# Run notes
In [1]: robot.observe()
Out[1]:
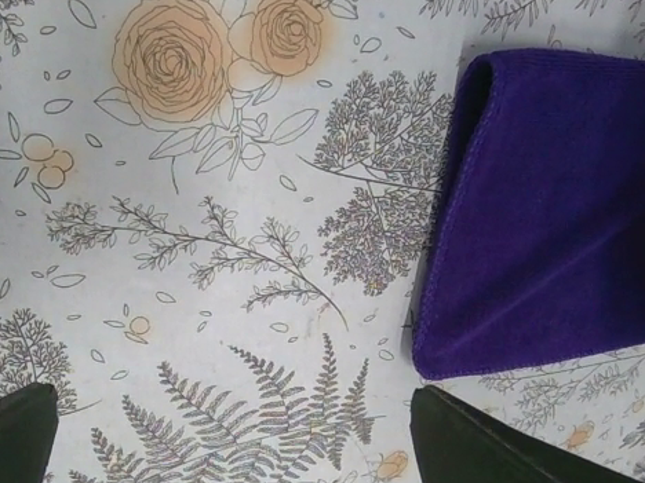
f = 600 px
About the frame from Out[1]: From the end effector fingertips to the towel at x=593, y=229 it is 23 centimeters.
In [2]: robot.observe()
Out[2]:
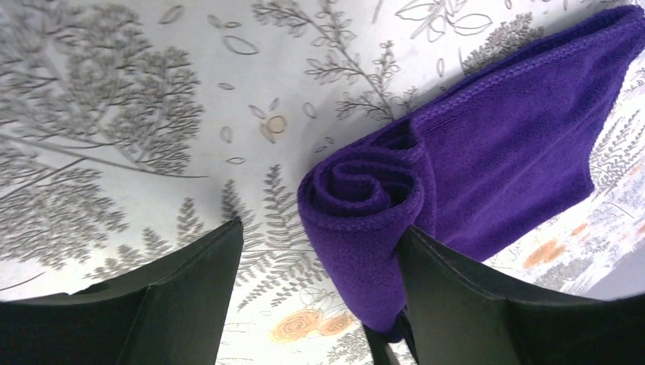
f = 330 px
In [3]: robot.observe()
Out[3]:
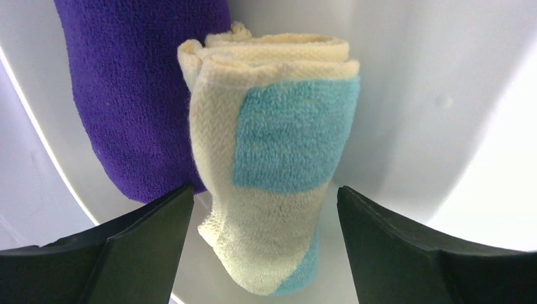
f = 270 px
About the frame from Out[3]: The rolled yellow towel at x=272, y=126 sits 7 centimeters from the gripper's fingertips.
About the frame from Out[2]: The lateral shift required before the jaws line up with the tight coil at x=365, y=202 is 2 centimeters to the right.
